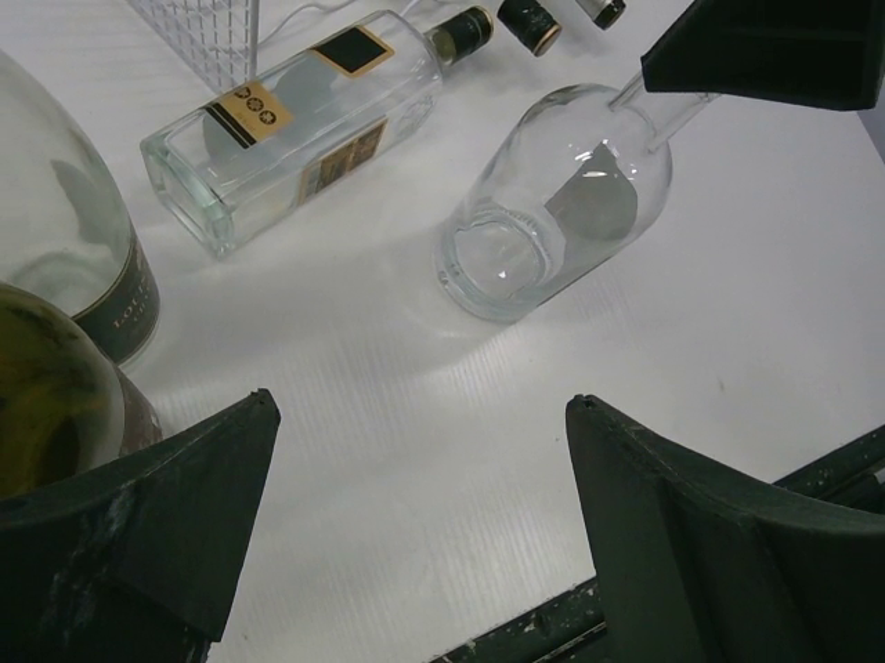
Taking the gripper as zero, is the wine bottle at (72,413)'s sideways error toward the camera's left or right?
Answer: Left.
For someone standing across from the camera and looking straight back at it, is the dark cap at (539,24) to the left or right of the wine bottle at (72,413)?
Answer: Left.
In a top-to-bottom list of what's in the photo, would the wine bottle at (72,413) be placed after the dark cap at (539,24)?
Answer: Yes.
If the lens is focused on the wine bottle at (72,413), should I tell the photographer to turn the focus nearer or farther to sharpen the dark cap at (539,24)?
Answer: Farther.
